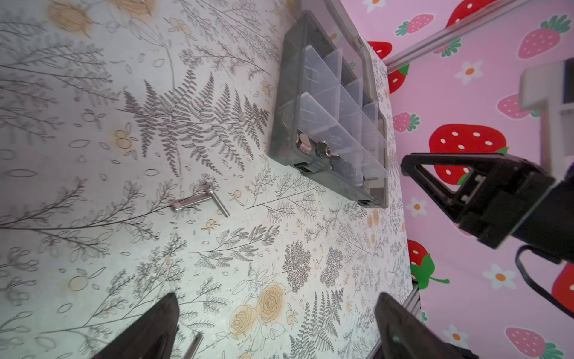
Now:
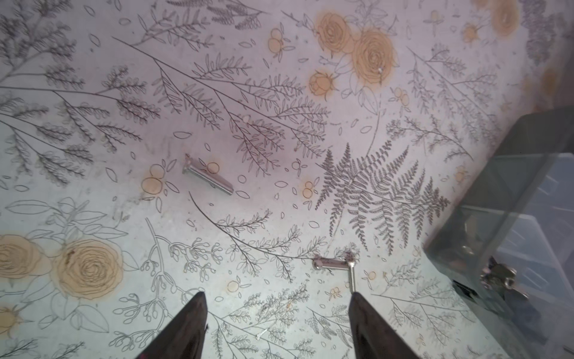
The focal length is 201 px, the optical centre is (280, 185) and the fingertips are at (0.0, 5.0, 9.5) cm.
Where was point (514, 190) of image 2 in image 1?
[294, 82]
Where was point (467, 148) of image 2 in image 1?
[261, 65]
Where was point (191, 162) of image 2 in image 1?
out of view
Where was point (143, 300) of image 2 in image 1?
out of view
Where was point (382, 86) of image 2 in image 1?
[154, 17]
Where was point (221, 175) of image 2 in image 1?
out of view
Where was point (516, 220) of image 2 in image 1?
[300, 100]
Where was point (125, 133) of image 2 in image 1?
out of view
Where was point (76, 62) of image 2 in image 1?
out of view
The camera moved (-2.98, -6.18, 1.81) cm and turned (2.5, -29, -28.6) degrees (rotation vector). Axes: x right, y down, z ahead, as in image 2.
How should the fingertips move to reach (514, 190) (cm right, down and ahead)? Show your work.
Match in image 1: (294, 82)
Lens distortion: small, but non-square pixels can throw off triangulation
Estimated depth ~ 17.7 cm
Right of the camera = (x - centre x) * depth / focal length = (514 - 280) * 17.7 / 201 = 20.6 cm
Down from the camera = (y - centre y) * depth / focal length = (190 - 185) * 17.7 / 201 = 0.4 cm
Offset = (right, down, depth) - fingertips = (20.6, 0.4, 17.7) - (0.0, 5.0, 9.5) = (20.6, -4.6, 8.2) cm
Would the fingertips close on that exact spot? no
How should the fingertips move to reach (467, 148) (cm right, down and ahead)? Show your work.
Match in image 1: (261, 65)
Lens distortion: small, but non-square pixels can throw off triangulation
Estimated depth ~ 21.6 cm
Right of the camera ~ 20.2 cm
Down from the camera ~ -3.8 cm
Offset = (right, down, depth) - fingertips = (20.2, -3.8, 21.6) - (0.0, 5.0, 9.5) = (20.2, -8.8, 12.1) cm
Would the fingertips close on that exact spot? no
